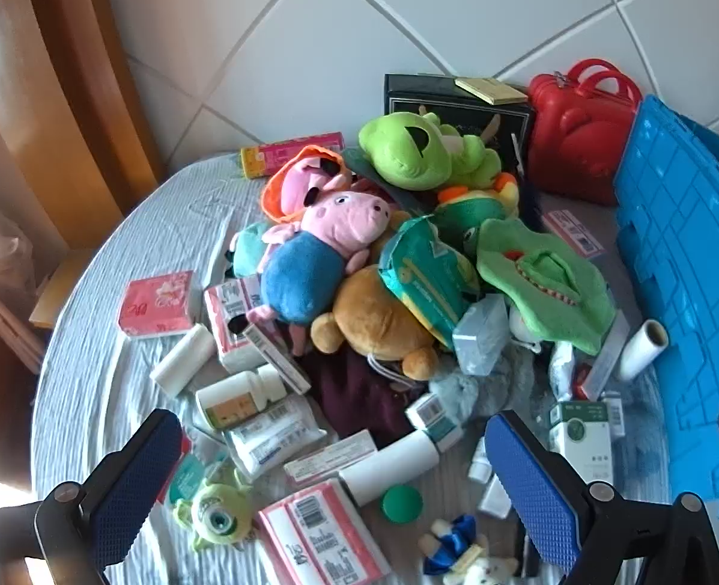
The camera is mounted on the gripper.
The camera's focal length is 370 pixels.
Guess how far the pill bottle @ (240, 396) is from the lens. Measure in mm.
Approx. 401 mm
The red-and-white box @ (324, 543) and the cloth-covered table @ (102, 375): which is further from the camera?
The cloth-covered table
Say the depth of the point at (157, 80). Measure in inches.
Approx. 24.6 in
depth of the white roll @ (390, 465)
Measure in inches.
Approx. 14.3 in
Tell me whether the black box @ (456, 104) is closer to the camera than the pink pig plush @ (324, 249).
No
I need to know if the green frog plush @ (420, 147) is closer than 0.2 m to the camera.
No
